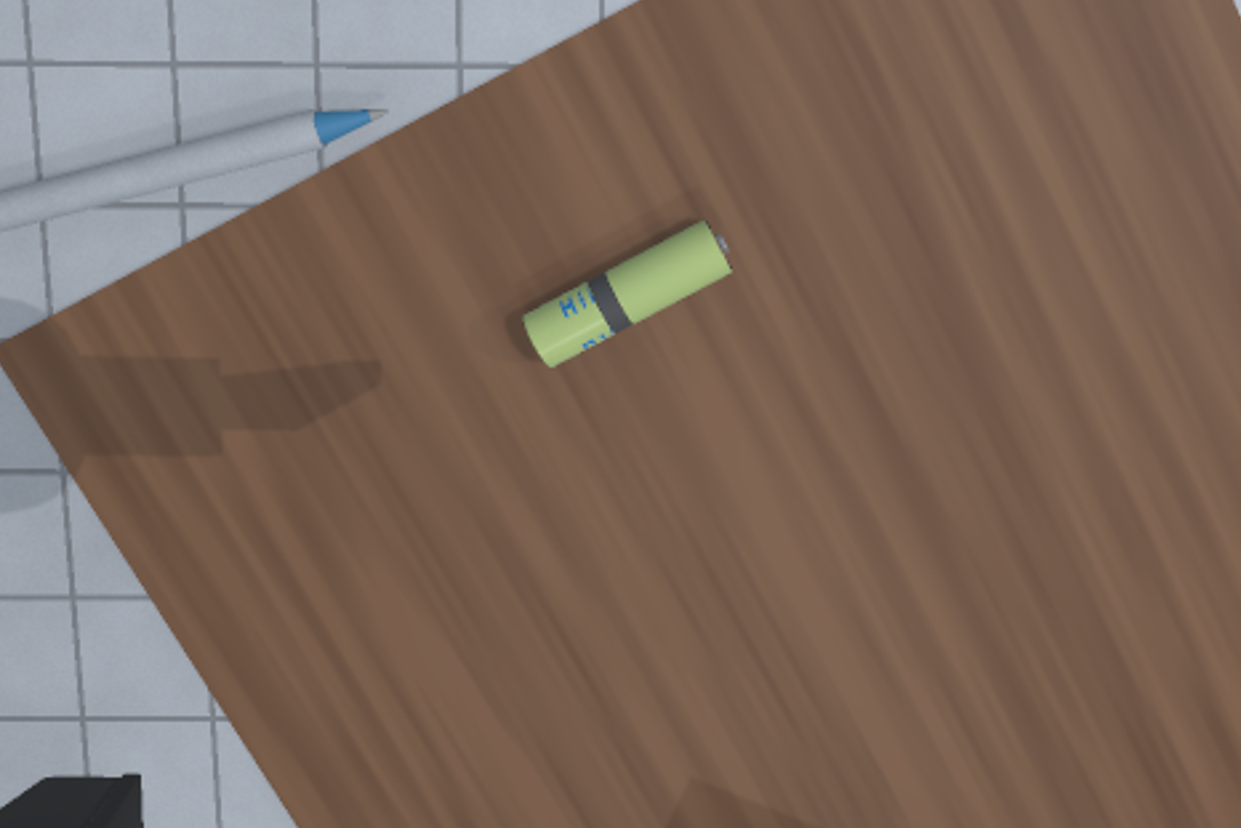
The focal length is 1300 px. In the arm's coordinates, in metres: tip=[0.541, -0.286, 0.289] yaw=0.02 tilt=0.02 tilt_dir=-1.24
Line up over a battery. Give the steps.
Battery: at (627, 294)
Spot straight below the gripper: (654, 279)
Offset right in the image ≈ -0.006 m
Offset up in the image ≈ -0.004 m
Image right, in the arm's axes = (cos(yaw), sin(yaw)) = (cos(0.02), sin(0.02)) = (1.000, 0.020)
Image up, in the arm's axes = (-sin(yaw), cos(yaw)) = (-0.020, 1.000)
Move = offset right * image right + offset up * image up = -0.006 * (1.000, 0.020) + (-0.004) * (-0.020, 1.000) = (-0.006, -0.004) m
Target = tip + move = (0.541, -0.286) + (-0.006, -0.004) = (0.535, -0.290) m
Length of the move = sqrt((-0.006)^2 + (-0.004)^2) = 0.007 m
Lined up before the move (within 0.02 m)? 0.007 < 0.02, so yes
